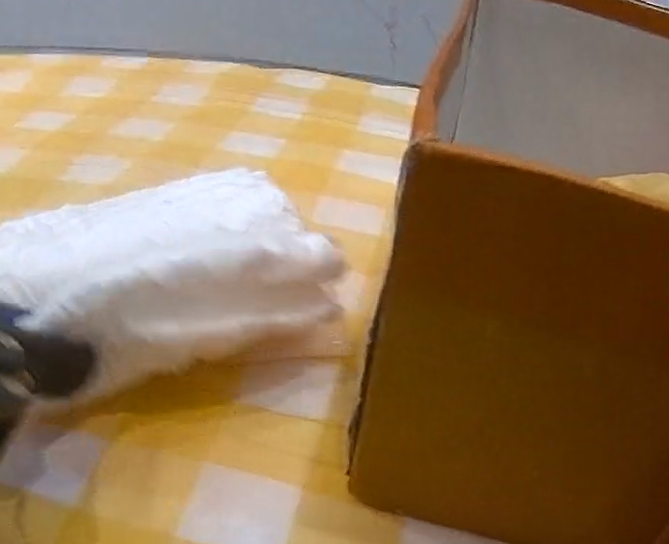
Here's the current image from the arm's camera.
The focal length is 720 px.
camera proximity pixel column 603, row 222 vs pixel column 488, row 498	Pixel column 603, row 222.
est. distance pixel column 38, row 498 to pixel column 488, row 498	5.1in.
pixel column 521, row 488 camera range	7.1in.
depth at pixel column 38, row 498	7.5in.
pixel column 336, row 256 vs pixel column 500, row 332 nearer	Pixel column 500, row 332.
distance from camera to pixel column 162, row 436	8.4in.
